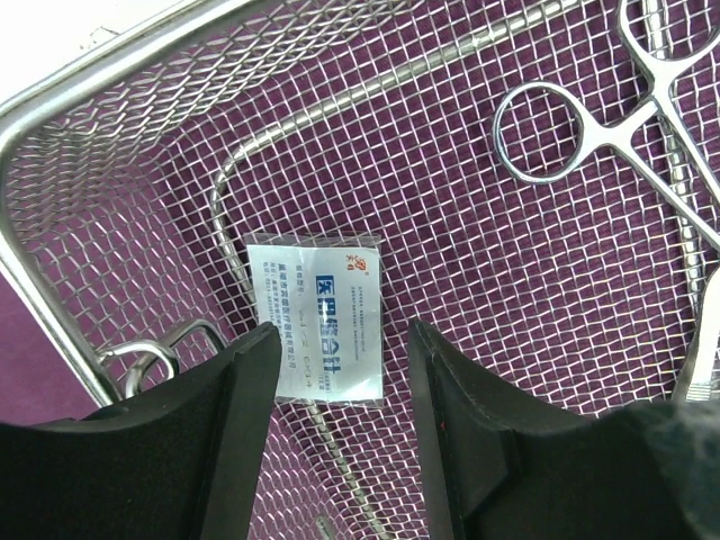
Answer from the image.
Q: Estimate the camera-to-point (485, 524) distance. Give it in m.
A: 0.065 m
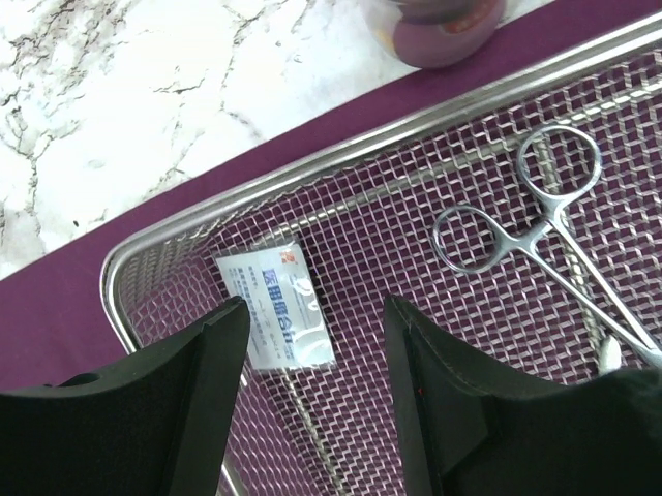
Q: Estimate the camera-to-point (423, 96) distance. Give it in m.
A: 0.164 m
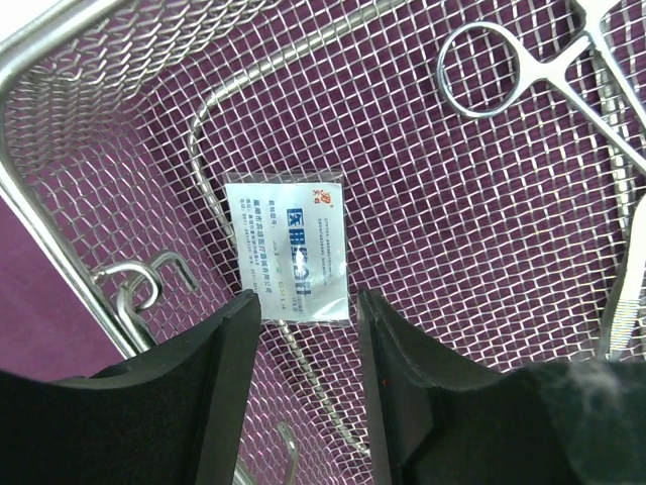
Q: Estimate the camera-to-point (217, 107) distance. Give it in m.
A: 0.153 m
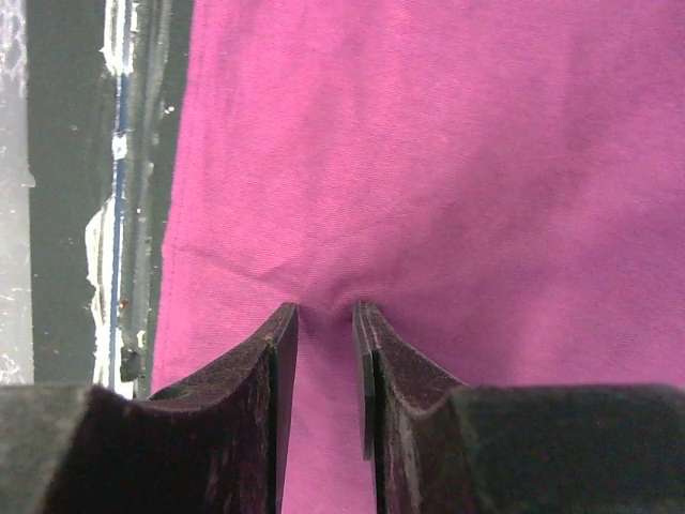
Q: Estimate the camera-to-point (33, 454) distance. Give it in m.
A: 0.031 m
